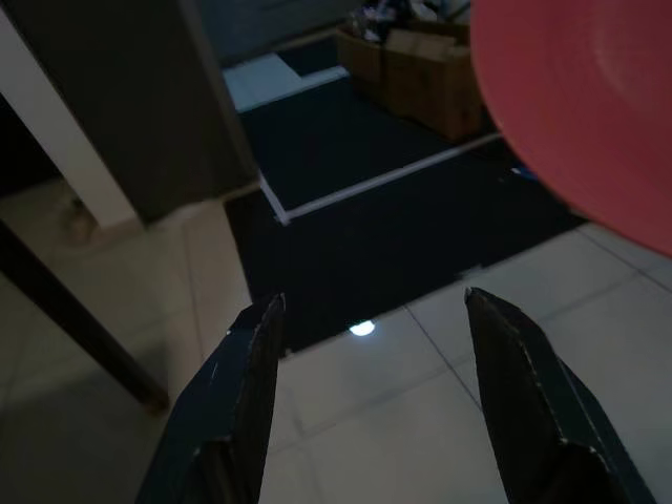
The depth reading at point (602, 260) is 1026 millimeters.
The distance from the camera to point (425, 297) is 1062 millimeters.
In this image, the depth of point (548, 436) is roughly 69 millimeters.
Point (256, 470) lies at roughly 81 millimeters from the camera.
